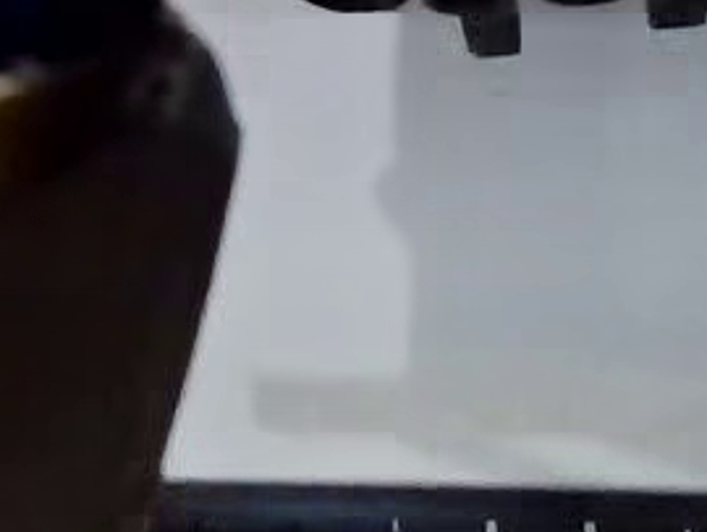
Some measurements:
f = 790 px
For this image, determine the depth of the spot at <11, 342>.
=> 5.1cm
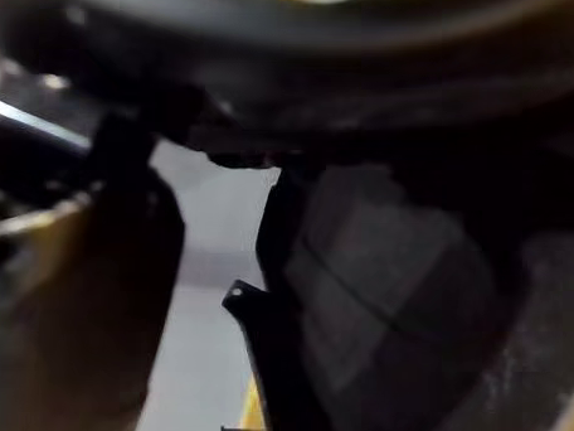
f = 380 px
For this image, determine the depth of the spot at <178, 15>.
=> 4.3cm
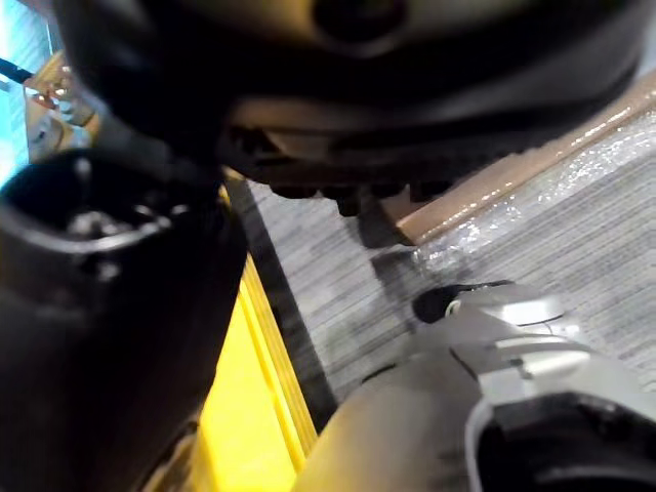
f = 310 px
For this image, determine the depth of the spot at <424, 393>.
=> 10.2cm
